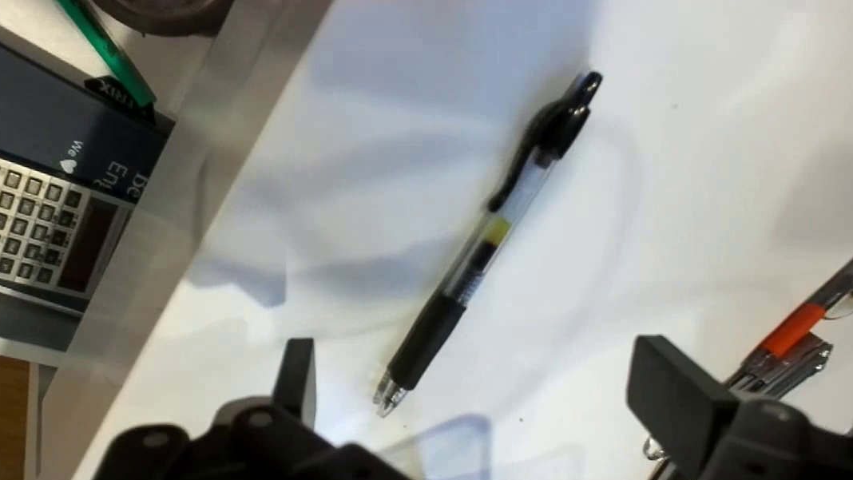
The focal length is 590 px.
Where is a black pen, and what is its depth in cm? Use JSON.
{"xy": [433, 331], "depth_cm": 21.5}
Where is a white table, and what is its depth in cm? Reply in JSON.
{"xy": [710, 184], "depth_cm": 25.7}
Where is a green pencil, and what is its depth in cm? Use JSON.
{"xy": [111, 56], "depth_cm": 34.5}
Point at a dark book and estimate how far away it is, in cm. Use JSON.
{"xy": [35, 120], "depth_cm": 32.7}
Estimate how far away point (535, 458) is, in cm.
30.3
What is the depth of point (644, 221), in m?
0.249
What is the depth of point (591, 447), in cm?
32.3
